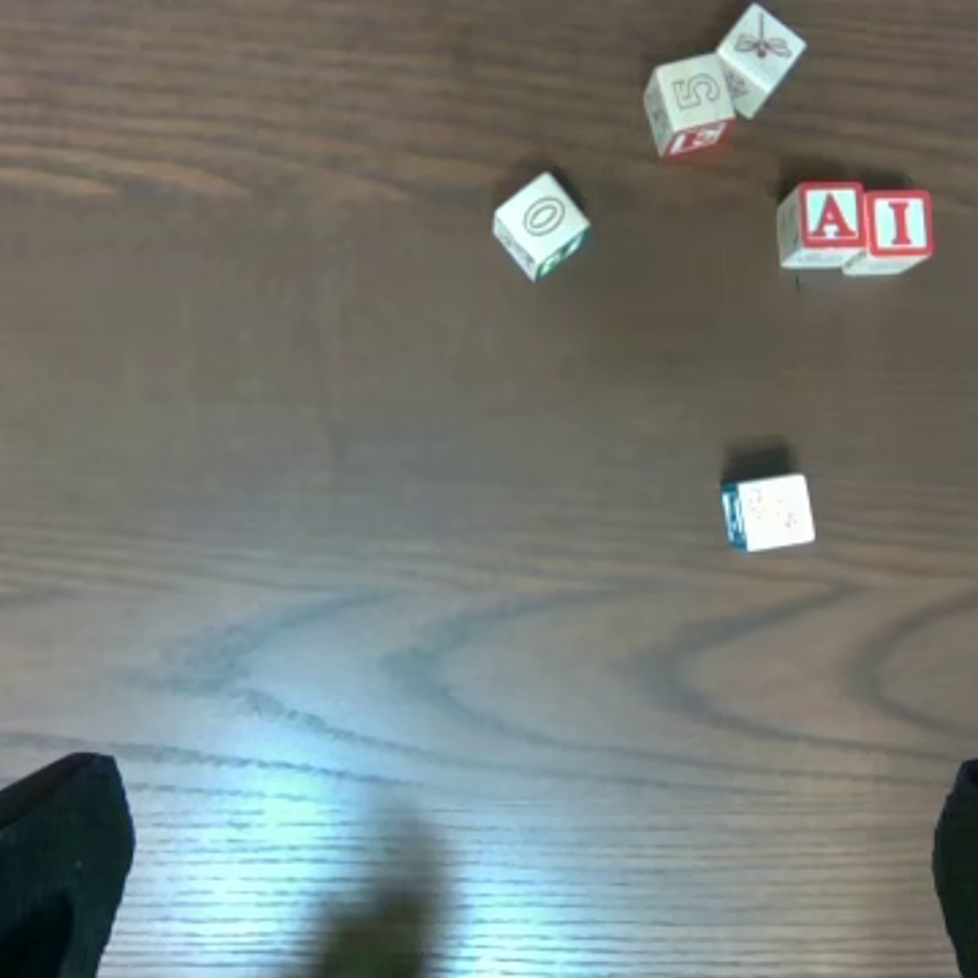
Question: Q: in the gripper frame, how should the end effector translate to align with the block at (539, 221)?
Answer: Right 0.6 cm, up 0.9 cm.

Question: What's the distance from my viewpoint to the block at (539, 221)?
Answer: About 38.1 cm.

